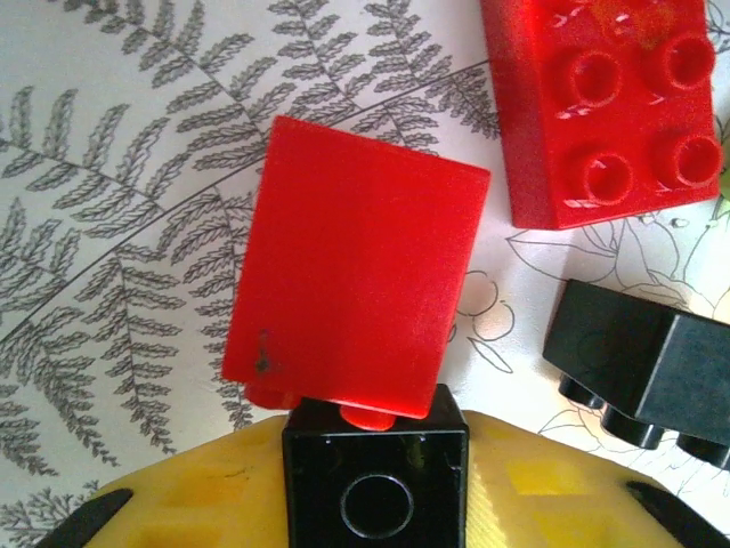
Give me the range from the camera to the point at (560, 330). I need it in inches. Roughly 3.8 inches from the viewpoint.
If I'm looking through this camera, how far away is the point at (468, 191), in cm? Around 6.3 centimeters.
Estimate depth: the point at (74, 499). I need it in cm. About 9.7 centimeters.
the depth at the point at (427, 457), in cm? Depth: 7.8 centimeters.
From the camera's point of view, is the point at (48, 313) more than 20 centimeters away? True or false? False
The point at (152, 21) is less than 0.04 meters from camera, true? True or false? False
